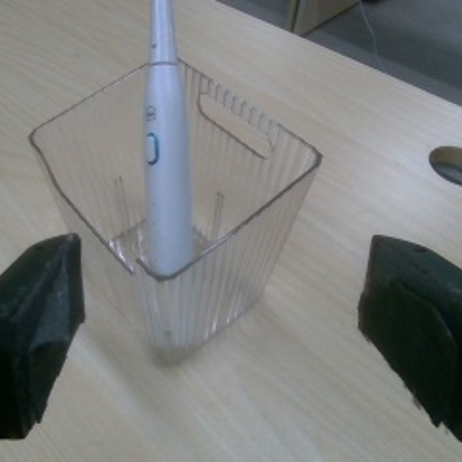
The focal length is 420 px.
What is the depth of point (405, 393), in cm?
23.2
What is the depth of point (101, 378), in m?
0.235
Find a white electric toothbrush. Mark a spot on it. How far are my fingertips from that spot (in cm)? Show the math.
Where the fingertips would meet: at (217, 255), depth ~ 11.2 cm
White electric toothbrush: at (166, 151), depth ~ 21.2 cm
Ahead = object depth - fingertip depth = 21.2 - 11.2 = 10.0 cm
Right of the fingertips ~ -1.8 cm
Down from the fingertips ~ -4.7 cm
Distance = sqrt(ahead**2 + right**2 + down**2) = sqrt(10.0**2 + (-1.8)**2 + (-4.7)**2) = 11.2 cm
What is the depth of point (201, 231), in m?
0.292
